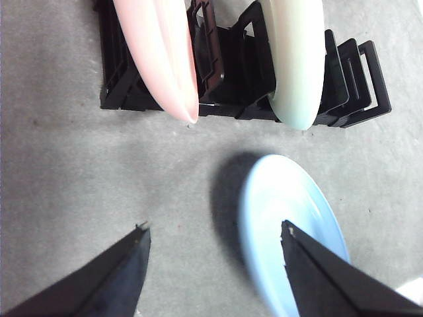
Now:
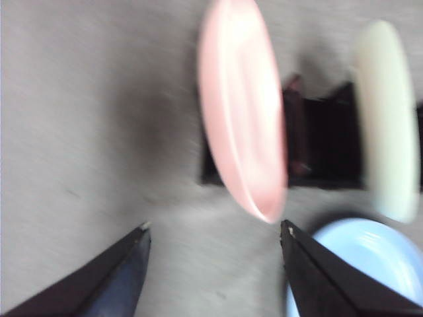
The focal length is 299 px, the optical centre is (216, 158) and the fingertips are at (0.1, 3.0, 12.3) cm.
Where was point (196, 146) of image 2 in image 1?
[95, 64]
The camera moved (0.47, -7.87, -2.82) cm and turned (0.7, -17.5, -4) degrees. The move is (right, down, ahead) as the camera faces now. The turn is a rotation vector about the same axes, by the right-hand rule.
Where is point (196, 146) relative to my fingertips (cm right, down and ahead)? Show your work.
Match in image 1: (95, 64)
Lens distortion: small
Without the rotation = (95, 64) rotated by (-0.7, 17.5, 4) degrees = (199, 70)
Shift in y = 70 - 146 = -76 px
Pixels from centre = 70 - 158 = -88 px
Depth = (focal length * move down - pixels from centre * move ahead) / shift = (299 * (-7.87) - (-88) * (-2.82)) / (-76) = (-2353.13 - 248.16) / (-76) = -2601.29 / (-76) = 34.2 cm
Right of the camera = (x - centre x) * depth / focal length = (196 - 216) * 34.2 / 299 = -2.3 cm
Down from the camera = (y - centre y) * depth / focal length = (146 - 158) * 34.2 / 299 = -1.4 cm
Offset = (right, down, depth) - fingertips = (-2.3, -1.4, 34.2) - (0.1, 3.0, 12.3) = (-2.4, -4.4, 21.9) cm
Between the fingers? no
